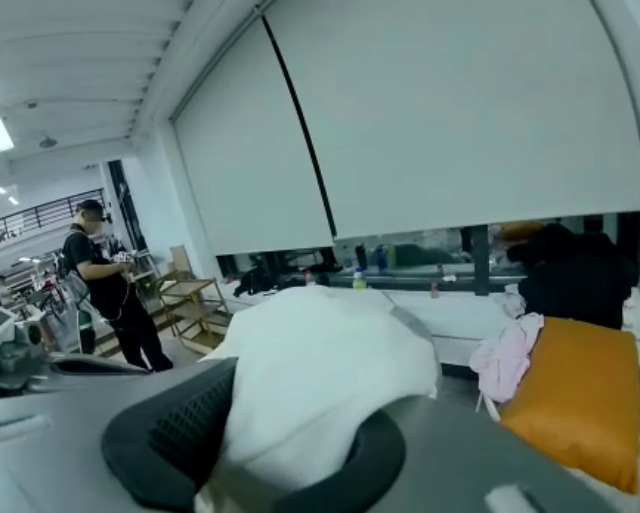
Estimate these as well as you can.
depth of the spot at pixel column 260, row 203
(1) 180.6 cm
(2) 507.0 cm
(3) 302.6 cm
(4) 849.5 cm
1
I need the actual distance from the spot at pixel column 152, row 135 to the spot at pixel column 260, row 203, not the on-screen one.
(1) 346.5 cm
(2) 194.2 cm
2
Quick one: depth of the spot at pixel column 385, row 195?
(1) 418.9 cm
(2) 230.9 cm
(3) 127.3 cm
3
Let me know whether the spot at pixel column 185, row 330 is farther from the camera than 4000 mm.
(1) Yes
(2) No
2
